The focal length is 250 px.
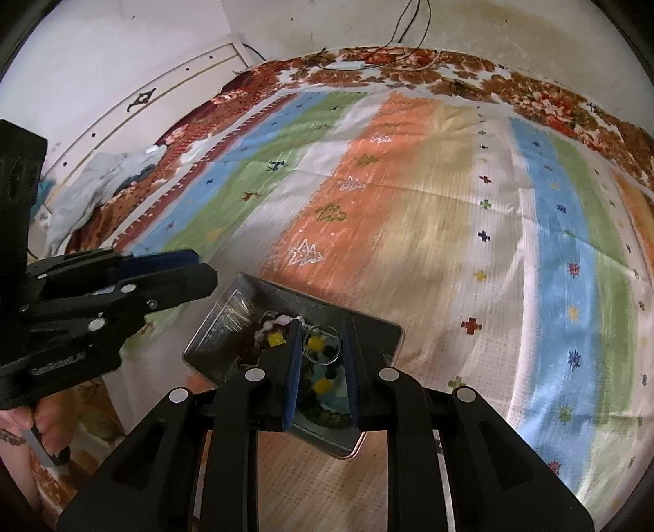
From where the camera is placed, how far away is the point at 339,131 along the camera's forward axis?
443 millimetres

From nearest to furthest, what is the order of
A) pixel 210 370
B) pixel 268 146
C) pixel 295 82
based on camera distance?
pixel 210 370 < pixel 268 146 < pixel 295 82

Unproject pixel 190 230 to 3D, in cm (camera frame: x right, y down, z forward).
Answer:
(-21.2, -5.9, 35.1)

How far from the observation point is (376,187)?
33.2 cm

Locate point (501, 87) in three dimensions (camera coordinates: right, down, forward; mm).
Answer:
(552, -568, 484)

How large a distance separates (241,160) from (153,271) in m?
0.396

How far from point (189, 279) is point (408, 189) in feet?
0.972

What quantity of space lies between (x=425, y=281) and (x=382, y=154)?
24.2cm

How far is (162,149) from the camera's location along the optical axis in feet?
1.917

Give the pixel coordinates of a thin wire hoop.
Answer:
[310,358]

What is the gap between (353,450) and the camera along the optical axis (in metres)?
0.110

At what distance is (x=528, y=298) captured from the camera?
0.653 feet

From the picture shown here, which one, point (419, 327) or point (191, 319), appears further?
point (191, 319)

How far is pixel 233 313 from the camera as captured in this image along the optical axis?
0.673ft

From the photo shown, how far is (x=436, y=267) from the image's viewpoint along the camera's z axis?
24.6 centimetres

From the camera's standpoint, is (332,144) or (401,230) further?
(332,144)

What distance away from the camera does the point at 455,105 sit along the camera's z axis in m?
0.461

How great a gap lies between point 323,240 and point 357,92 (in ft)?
1.755
